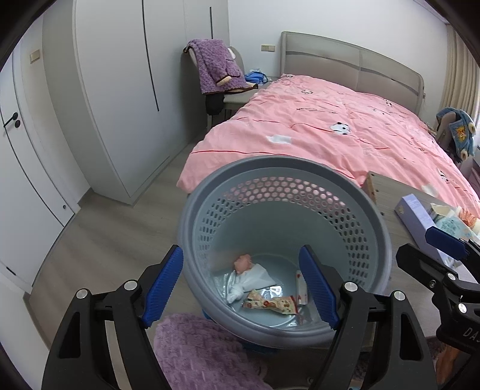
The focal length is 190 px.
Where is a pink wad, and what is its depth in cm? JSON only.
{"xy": [244, 263], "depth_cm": 40.7}
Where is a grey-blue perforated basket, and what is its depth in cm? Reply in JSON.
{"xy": [270, 162], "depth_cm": 28.6}
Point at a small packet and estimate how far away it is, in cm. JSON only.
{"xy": [301, 288], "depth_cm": 36.9}
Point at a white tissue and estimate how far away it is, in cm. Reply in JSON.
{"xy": [255, 280], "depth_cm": 39.3}
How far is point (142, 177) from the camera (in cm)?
116.5
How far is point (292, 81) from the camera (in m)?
1.370
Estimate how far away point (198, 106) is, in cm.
156.0
